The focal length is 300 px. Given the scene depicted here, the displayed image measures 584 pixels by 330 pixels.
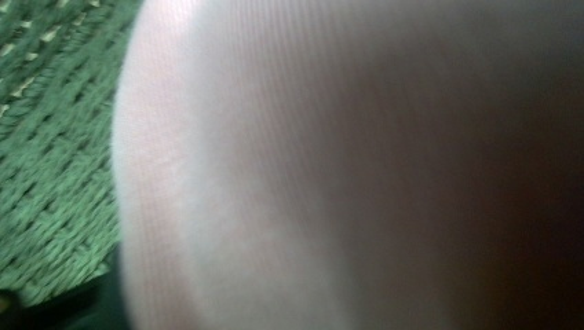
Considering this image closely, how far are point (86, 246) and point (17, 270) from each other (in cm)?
3.0

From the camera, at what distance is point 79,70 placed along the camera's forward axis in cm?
12.8

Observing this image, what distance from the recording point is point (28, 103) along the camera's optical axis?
127 millimetres

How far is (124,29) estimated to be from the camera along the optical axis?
122 mm

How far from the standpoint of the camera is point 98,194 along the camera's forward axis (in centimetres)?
12.1

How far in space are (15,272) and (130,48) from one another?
0.336 ft

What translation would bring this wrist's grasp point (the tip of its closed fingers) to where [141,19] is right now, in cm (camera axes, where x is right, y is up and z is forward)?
(-6.2, 6.0, -0.8)

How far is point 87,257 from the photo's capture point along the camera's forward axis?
11.9 cm

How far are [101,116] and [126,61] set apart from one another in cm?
2.9

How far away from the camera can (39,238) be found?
0.122 m

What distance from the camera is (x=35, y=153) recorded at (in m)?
0.125

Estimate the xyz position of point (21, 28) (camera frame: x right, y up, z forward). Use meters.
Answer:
(-0.099, 0.051, 0.110)

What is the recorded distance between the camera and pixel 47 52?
12.3 centimetres

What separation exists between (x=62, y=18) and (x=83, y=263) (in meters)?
0.099

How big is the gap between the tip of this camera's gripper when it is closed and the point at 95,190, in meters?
0.089

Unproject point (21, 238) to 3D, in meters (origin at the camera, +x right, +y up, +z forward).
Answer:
(-0.111, -0.030, 0.122)

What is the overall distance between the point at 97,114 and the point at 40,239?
5.6 cm

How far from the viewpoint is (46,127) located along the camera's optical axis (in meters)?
0.125

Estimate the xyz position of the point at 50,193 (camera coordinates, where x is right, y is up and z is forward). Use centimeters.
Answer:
(-10.0, -1.1, 12.3)
